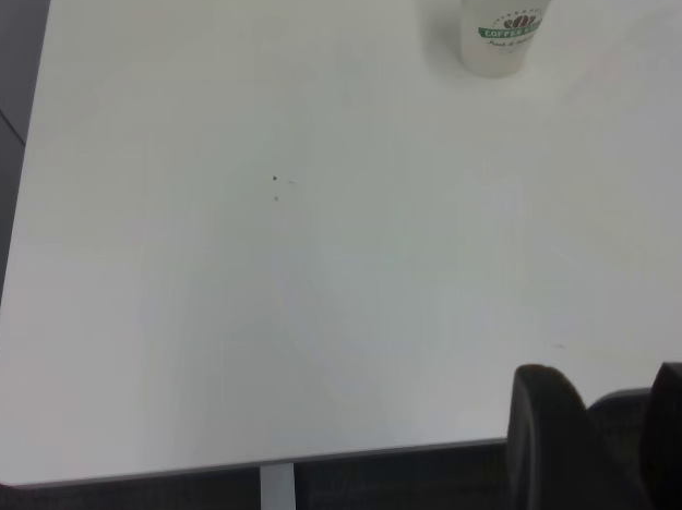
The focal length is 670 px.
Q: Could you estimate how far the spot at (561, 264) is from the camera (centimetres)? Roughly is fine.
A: 52
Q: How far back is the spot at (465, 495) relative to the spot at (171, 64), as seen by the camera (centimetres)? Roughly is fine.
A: 58
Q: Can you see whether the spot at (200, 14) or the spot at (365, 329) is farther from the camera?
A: spot at (200, 14)
